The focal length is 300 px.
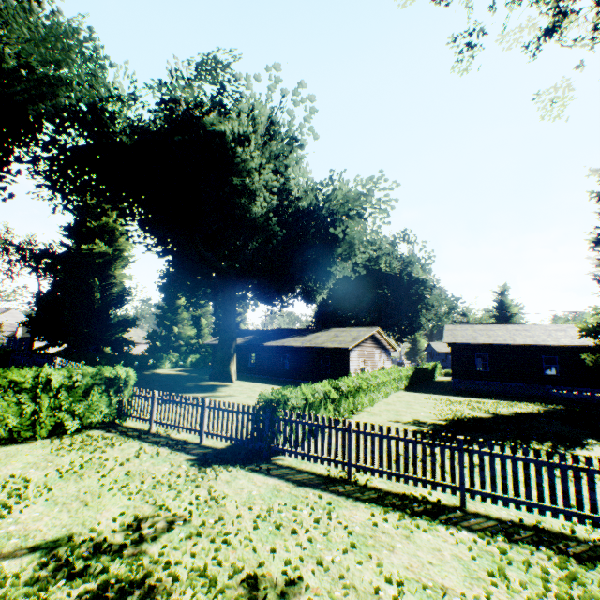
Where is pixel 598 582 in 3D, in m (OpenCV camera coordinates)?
(4.27, 4.04, 4.29)

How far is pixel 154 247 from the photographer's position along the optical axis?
83.9 feet

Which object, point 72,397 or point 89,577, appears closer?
point 89,577

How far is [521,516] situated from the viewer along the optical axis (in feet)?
20.0

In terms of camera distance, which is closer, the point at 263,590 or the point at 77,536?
the point at 263,590

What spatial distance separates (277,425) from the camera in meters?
8.77

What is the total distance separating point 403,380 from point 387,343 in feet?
26.0

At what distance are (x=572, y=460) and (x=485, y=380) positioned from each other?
2513cm

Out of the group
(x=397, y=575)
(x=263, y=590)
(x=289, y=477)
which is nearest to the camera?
(x=263, y=590)

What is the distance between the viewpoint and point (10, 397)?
28.6 feet

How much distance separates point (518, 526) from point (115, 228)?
4699 cm

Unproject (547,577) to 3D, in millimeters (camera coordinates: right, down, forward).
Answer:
(3548, 3964, 4293)

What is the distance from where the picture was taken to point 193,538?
4.91m

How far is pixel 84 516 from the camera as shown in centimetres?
541

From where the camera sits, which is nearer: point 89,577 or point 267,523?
point 89,577

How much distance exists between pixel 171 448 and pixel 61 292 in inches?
1575

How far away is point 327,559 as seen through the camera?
4.57 m

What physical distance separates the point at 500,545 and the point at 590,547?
4.85ft

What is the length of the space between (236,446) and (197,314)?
39.5 meters

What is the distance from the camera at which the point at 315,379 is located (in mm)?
29156

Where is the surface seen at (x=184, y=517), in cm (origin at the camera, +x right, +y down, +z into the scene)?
(-212, 399, 549)

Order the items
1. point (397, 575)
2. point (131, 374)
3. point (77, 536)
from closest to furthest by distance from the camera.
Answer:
point (397, 575) → point (77, 536) → point (131, 374)

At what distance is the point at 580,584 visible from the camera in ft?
13.9
